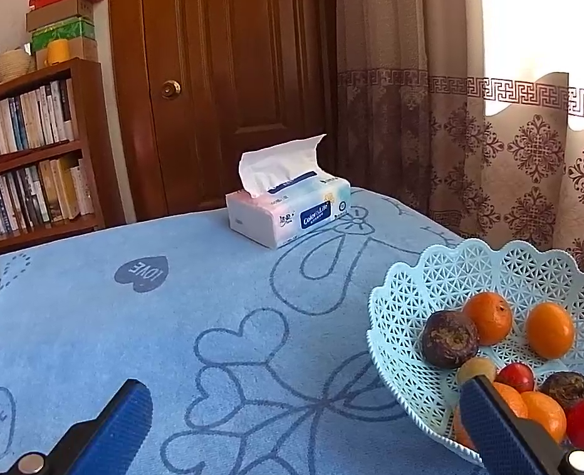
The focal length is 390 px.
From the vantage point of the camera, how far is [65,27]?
965 mm

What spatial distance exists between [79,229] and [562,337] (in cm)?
129.3

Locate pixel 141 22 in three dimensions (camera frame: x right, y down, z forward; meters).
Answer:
(-0.534, -0.775, 1.146)

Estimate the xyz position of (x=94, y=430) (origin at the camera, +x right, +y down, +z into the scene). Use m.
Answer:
(-0.047, 0.044, 0.073)

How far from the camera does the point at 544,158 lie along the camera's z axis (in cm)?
68.7

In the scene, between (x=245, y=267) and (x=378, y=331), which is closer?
(x=378, y=331)

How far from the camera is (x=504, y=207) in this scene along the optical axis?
75.8 centimetres

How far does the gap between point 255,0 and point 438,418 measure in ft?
4.602

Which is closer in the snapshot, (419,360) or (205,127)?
(419,360)

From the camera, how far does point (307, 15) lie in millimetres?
1247

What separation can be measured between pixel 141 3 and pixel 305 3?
1.936 ft

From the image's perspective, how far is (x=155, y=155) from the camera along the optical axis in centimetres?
133.6

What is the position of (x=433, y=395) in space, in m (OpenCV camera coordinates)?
(0.091, 0.100, 0.219)

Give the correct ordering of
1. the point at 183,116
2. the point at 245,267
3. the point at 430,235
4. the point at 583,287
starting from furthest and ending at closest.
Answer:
the point at 183,116 > the point at 430,235 > the point at 245,267 > the point at 583,287

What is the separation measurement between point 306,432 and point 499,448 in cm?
15.3

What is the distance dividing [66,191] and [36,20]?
62.0 centimetres

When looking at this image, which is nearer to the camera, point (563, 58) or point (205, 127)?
point (563, 58)

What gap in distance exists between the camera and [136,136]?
4.254 ft

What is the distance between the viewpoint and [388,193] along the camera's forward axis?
3.616 ft

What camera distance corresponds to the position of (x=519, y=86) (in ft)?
2.138

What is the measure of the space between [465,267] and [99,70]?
4.398ft

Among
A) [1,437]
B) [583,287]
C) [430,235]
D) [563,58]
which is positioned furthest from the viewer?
[563,58]

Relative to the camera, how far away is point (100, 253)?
441 millimetres
